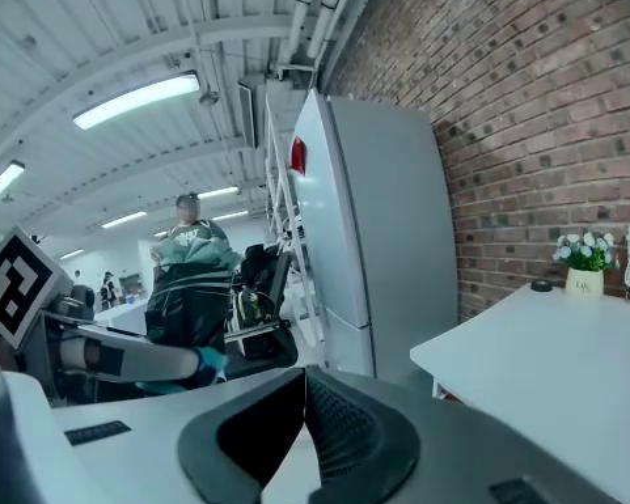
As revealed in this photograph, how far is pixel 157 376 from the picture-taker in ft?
0.332

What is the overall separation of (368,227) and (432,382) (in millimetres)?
808

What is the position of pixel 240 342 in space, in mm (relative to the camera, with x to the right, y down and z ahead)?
(-396, 476, 939)

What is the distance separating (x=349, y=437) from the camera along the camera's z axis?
0.061 m

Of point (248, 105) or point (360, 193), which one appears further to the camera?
point (248, 105)

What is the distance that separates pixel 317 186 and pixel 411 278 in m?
0.493

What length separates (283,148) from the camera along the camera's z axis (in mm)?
1177

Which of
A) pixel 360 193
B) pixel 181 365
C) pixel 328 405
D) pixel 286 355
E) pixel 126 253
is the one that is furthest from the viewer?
pixel 126 253

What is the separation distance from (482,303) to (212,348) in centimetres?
101.7

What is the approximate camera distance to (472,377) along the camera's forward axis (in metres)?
0.236

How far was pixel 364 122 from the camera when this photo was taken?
648 millimetres

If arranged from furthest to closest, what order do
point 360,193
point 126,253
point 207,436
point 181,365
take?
1. point 126,253
2. point 360,193
3. point 181,365
4. point 207,436

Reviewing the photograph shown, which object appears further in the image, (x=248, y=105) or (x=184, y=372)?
(x=248, y=105)

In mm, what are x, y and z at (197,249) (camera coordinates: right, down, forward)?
(-109, -4, 167)

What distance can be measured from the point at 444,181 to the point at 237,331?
44.73 inches

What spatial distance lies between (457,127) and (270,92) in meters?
1.792

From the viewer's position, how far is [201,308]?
149 mm

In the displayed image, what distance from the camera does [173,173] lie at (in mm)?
3057

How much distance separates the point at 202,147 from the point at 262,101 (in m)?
1.509

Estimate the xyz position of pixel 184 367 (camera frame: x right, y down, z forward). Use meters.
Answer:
(-0.099, 0.086, 0.117)

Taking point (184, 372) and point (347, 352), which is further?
point (347, 352)

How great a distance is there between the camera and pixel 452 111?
2.227ft

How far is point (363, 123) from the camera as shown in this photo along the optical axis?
2.119 ft
